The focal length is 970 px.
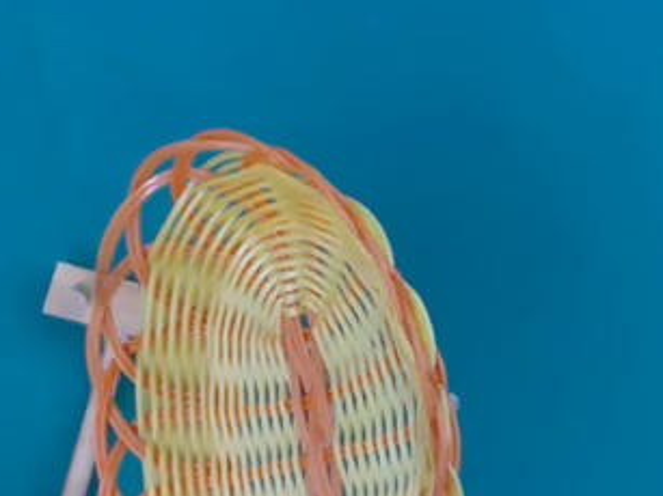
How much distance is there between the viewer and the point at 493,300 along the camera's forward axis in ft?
1.546

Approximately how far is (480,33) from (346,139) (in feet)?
0.283

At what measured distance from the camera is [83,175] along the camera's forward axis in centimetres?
43.5

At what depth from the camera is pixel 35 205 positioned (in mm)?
430

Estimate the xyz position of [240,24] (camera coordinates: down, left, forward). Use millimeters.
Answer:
(-99, 39, 452)

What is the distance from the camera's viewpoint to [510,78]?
1.570 feet

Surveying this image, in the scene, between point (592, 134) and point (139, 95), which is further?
point (592, 134)

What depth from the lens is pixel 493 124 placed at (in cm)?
47.5

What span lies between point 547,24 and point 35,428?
302 millimetres

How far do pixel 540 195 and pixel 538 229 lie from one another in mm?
17

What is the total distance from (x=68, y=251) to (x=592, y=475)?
27.1 centimetres

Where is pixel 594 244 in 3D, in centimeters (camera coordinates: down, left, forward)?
(-0.2, -13.3, 48.4)

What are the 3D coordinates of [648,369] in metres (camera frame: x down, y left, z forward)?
(0.063, -0.164, 0.487)

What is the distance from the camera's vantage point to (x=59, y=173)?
1.420 feet

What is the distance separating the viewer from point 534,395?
47.3 cm

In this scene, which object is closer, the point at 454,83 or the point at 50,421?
the point at 50,421

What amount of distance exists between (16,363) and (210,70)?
0.150 metres

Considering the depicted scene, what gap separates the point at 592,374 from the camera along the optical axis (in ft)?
1.577

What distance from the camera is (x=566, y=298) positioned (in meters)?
0.479

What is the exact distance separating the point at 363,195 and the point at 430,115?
0.168 ft

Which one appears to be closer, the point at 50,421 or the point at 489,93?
the point at 50,421
